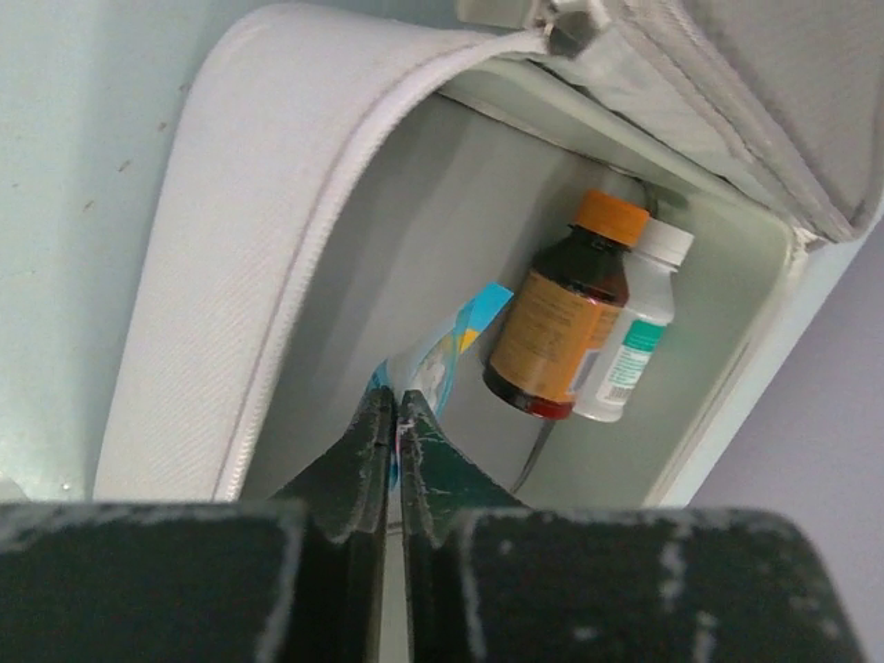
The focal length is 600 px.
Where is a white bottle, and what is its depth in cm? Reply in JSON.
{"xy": [663, 245], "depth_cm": 27.4}
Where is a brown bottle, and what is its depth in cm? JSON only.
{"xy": [575, 293], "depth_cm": 24.8}
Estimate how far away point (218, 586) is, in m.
0.032
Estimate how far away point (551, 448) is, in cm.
35.1
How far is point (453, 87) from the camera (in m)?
0.198
